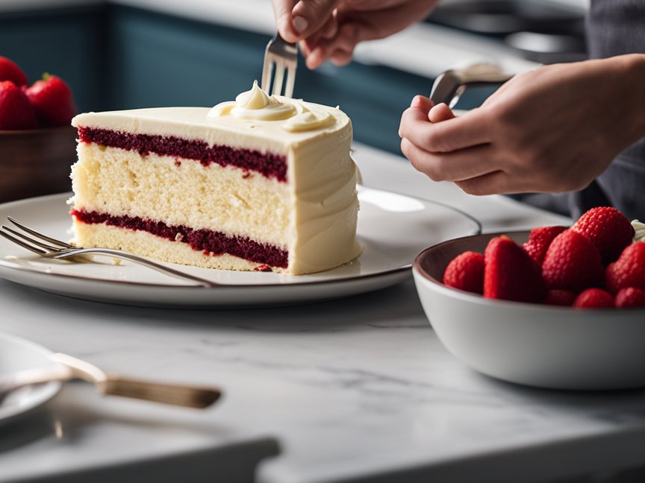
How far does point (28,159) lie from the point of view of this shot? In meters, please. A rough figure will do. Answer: Its depth is about 1.03 meters.
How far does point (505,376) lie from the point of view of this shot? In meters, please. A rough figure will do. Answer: Its depth is about 0.76 meters.
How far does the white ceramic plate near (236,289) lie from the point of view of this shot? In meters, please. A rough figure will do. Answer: Its depth is about 0.83 meters.
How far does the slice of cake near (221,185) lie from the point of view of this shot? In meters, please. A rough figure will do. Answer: Its depth is about 0.94 meters.
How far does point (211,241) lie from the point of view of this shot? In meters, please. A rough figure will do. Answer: Its depth is about 0.94 meters.
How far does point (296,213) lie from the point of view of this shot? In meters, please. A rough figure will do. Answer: Its depth is about 0.90 meters.
